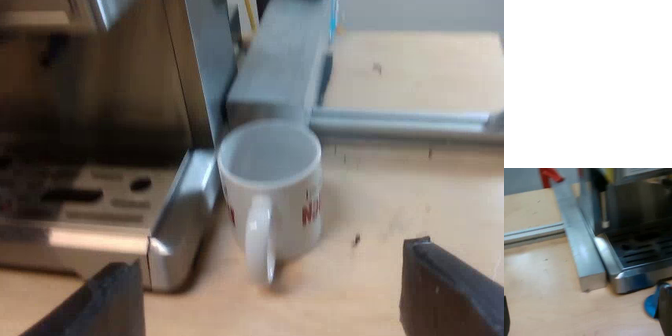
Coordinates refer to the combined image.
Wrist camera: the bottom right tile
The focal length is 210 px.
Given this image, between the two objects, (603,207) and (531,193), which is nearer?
(603,207)

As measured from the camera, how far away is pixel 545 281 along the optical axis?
17.72 inches

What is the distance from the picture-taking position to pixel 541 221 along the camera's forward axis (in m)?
0.598

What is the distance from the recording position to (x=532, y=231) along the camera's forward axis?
0.533 m

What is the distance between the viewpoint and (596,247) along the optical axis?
45.0 cm

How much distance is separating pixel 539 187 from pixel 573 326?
26.84 inches

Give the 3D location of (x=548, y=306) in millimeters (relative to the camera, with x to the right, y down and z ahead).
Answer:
(-77, 105, 406)

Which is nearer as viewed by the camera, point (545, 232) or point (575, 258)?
point (575, 258)

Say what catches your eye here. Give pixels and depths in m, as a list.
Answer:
- espresso machine [647, 238]: 0.454 m
- frame bar [582, 255]: 0.430 m
- tabletop [534, 290]: 0.433 m
- tamper [650, 304]: 0.378 m
- coffee machine [639, 213]: 0.471 m

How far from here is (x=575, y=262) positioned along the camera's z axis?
1.373ft

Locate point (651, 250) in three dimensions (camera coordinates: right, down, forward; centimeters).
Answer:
(12.4, -0.2, 42.3)

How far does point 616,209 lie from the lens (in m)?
0.449

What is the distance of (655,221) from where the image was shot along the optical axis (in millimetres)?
489

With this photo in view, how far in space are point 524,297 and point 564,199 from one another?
0.299 m

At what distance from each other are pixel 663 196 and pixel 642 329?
0.893 feet

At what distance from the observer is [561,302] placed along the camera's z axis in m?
0.411

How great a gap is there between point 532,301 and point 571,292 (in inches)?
3.07

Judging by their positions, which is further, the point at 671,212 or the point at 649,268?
the point at 671,212
